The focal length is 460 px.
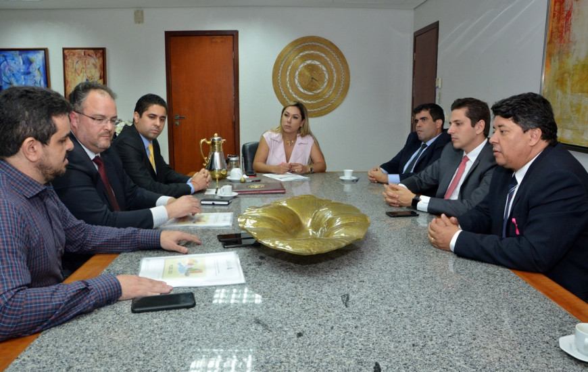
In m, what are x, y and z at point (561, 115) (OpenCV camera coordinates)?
(1.73, -0.45, 2.99)

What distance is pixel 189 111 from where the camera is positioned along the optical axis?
617cm

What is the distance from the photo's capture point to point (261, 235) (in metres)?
1.41

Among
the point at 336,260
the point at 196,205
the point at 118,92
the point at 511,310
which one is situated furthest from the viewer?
the point at 118,92

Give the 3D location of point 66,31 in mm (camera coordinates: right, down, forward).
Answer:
(-2979, -2023, 6051)

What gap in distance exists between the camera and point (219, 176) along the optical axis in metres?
3.18

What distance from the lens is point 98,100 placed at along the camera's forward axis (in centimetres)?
200

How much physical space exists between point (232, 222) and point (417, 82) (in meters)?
4.52

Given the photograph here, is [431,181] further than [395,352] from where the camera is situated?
Yes

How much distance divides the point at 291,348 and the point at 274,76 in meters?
5.43

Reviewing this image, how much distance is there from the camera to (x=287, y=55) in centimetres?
605

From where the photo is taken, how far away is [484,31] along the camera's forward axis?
4.00m

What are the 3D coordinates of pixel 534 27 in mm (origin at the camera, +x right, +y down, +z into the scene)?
(1713, -1127, 3283)

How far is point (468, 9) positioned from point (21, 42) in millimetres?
5575

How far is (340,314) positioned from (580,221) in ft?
2.89

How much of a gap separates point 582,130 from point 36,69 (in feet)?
20.6

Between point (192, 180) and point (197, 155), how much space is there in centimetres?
368

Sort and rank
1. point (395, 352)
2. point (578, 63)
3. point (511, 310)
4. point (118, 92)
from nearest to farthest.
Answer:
point (395, 352) < point (511, 310) < point (578, 63) < point (118, 92)

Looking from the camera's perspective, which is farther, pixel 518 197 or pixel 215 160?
pixel 215 160

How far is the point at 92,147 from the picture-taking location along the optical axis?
2002mm

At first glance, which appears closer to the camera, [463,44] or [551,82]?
[551,82]

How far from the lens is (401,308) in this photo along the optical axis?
3.73 feet

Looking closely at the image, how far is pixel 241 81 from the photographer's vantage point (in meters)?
6.11
